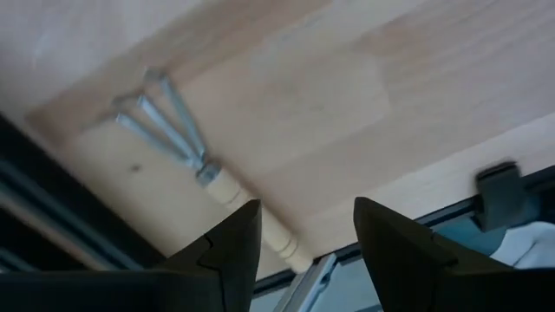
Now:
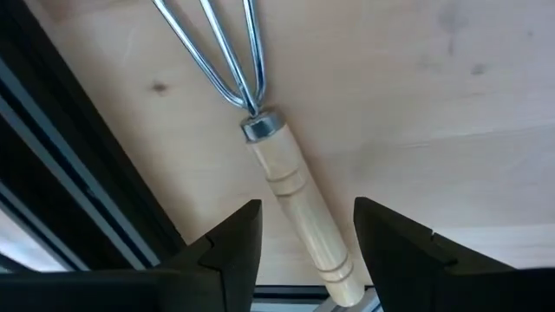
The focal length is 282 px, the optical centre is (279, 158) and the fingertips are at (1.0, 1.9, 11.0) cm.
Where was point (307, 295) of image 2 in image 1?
[282, 279]
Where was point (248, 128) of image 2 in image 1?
[201, 176]
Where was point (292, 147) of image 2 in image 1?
[232, 179]
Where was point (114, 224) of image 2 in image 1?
[123, 268]
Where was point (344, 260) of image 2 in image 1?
[289, 240]
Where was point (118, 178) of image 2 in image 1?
[121, 236]
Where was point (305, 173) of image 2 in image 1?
[245, 192]
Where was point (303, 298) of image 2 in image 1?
[281, 283]
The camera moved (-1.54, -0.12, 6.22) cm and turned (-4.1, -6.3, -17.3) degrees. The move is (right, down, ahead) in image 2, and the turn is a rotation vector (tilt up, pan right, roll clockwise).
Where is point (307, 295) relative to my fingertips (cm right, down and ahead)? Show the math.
Match in image 1: (282, 279)
Lens distortion: small
Without the rotation = (282, 279) rotated by (4.1, 6.3, 17.3) degrees = (280, 256)
Parallax in y = 256 − 295 = -39 px
Pixels from centre = 256 − 158 = 98 px
Depth = (focal length × move down − pixels from centre × move ahead) / parallax = (282 × (-0.12) − 98 × 6.22) / (-39) = (-33.84 − 609.56) / (-39) = -643.4 / (-39) = 16.5 cm
Right of the camera = (x − centre x) × depth / focal length = (307 − 279) × 16.5 / 282 = 1.6 cm
Down from the camera = (y − centre y) × depth / focal length = (295 − 158) × 16.5 / 282 = 8.0 cm
From the fingertips = (right, down, depth) − fingertips = (1.6, 8.0, 16.5) − (1.0, 1.9, 11.0) = (0.6, 6.1, 5.5) cm
Between the fingers? no
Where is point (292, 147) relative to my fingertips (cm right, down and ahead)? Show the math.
Match in image 1: (232, 179)
Lens distortion: small
Without the rotation = (232, 179) rotated by (4.1, 6.3, 17.3) degrees = (262, 149)
Parallax in x = 262 − 292 = -30 px
Pixels from centre = 262 − 279 = -17 px
Depth = (focal length × move right − pixels from centre × move ahead) / parallax = (282 × (-1.54) − (-17) × 6.22) / (-30) = (-434.28 − (-105.74)) / (-30) = -328.54 / (-30) = 11.0 cm
Right of the camera = (x − centre x) × depth / focal length = (292 − 279) × 11.0 / 282 = 0.5 cm
Down from the camera = (y − centre y) × depth / focal length = (147 − 158) × 11.0 / 282 = -0.4 cm
From the fingertips = (right, down, depth) − fingertips = (0.5, -0.4, 11.0) − (1.0, 1.9, 11.0) = (-0.5, -2.3, 0.0) cm
Between the fingers? no
